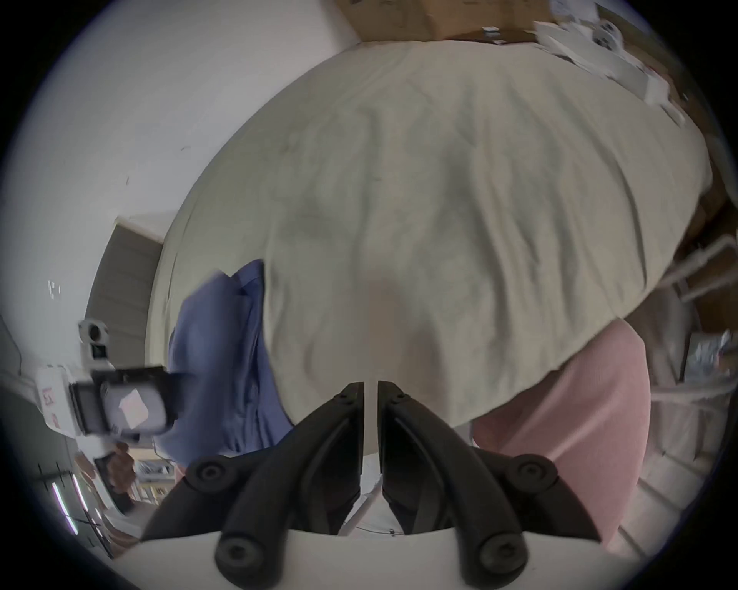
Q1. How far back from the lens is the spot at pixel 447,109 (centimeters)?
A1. 16.6

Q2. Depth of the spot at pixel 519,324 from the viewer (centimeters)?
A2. 10.3

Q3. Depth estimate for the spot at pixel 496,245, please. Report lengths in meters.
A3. 0.117

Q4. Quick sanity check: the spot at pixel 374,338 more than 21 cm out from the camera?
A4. no

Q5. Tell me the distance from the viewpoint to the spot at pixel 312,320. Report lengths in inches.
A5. 6.6

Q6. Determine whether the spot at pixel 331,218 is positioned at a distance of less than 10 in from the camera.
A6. yes

